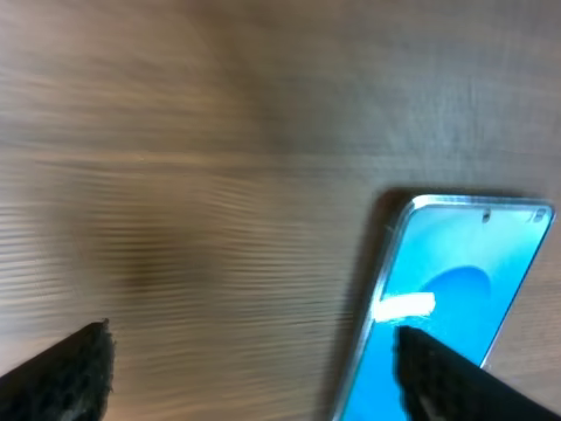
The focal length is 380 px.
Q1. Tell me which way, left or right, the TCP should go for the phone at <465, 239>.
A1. Right

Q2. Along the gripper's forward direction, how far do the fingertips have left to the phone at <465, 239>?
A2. 1.7 in

